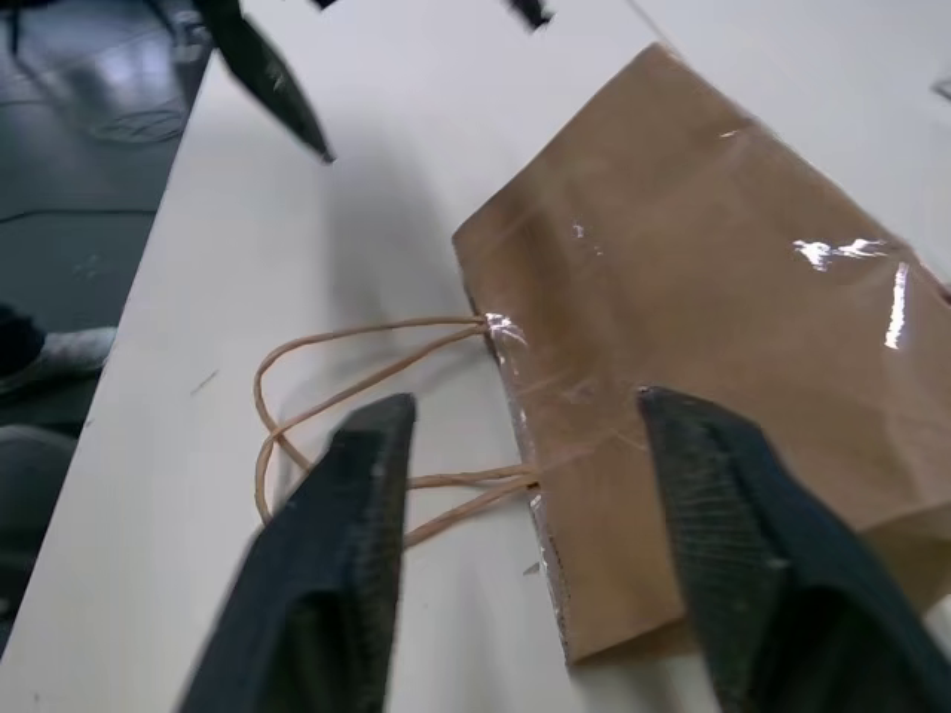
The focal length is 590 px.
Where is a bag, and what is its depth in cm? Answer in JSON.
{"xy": [669, 248], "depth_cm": 18.7}
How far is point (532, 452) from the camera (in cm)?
21.0
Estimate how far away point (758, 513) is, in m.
0.065
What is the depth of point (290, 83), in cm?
19.5
